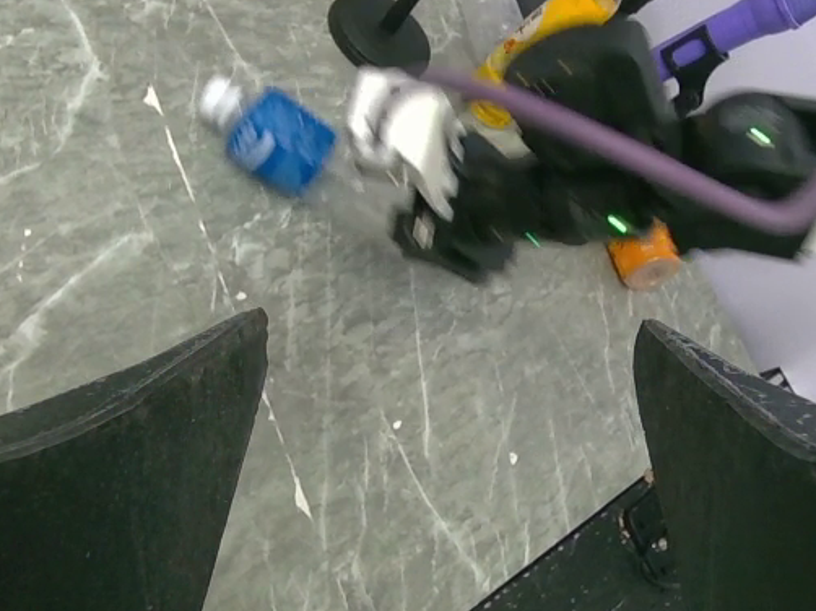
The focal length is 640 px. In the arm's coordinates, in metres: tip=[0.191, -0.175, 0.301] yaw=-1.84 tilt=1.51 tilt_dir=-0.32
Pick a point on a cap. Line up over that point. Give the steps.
Cap: at (223, 98)
Going straight down, the gripper lands at: (148, 529)
Offset right in the image ≈ -0.038 m, ignoring height (the point only appears right of the landing spot because of the viewpoint)
Offset up in the image ≈ 0.303 m
Image right, in the arm's axes = (cos(yaw), sin(yaw)) = (cos(-1.84), sin(-1.84)) = (-0.266, -0.964)
Image up, in the arm's axes = (-sin(yaw), cos(yaw)) = (0.964, -0.266)
Move = offset right * image right + offset up * image up = -0.038 * (-0.266, -0.964) + 0.303 * (0.964, -0.266) = (0.302, -0.044) m
New position = tip + move = (0.191, -0.175) + (0.302, -0.044) = (0.493, -0.219) m
Length of the move = sqrt(0.302^2 + (-0.044)^2) = 0.305 m
Lined up before the move (within 0.02 m)? 0.305 >= 0.02, so no
